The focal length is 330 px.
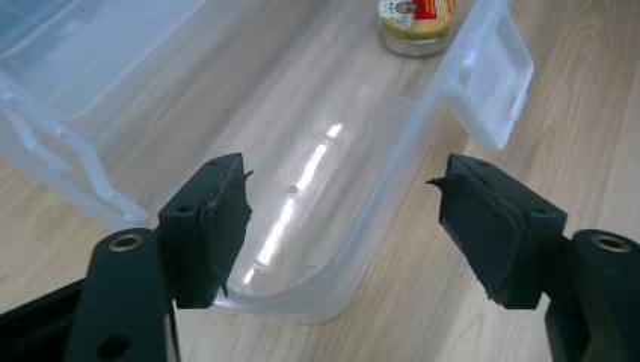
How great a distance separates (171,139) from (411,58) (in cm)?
21.4

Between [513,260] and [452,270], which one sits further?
[452,270]

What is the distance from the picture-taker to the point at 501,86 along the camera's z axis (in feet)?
0.58

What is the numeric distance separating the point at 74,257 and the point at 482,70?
0.28m

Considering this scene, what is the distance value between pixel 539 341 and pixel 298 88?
23.9 centimetres

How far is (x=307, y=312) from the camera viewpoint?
19.2cm

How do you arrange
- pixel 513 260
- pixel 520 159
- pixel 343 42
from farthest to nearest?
pixel 343 42
pixel 520 159
pixel 513 260

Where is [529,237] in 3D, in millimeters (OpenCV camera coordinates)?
(45, 12, 70)

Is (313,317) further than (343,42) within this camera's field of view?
No

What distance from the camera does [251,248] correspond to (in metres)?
0.22

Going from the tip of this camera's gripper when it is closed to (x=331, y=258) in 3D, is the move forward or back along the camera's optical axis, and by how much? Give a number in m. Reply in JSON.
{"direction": "forward", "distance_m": 0.094}

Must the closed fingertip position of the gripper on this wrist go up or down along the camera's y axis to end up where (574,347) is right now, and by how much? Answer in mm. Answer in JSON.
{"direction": "down", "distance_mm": 28}

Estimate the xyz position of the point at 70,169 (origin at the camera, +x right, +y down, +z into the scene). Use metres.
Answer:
(-0.209, -0.010, 0.272)

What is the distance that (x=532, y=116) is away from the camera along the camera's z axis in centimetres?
23.5

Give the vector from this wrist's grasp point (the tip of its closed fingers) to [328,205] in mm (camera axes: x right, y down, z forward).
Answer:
(-4, 15, 112)

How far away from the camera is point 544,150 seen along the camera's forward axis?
0.22 metres

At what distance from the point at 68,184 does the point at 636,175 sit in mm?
408

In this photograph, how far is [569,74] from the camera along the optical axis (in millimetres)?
248

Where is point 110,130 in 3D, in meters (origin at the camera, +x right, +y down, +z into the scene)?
(-0.184, -0.045, 0.286)

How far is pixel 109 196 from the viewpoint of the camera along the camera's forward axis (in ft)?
0.83

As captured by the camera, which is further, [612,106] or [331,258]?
[612,106]

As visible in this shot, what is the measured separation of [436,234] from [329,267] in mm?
70

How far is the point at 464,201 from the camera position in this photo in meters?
0.09

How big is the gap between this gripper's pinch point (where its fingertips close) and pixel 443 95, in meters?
0.07

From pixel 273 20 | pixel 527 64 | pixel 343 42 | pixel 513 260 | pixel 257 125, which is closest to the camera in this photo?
pixel 513 260

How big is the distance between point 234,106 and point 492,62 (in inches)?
7.76

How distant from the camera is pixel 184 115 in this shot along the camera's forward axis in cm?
28.3
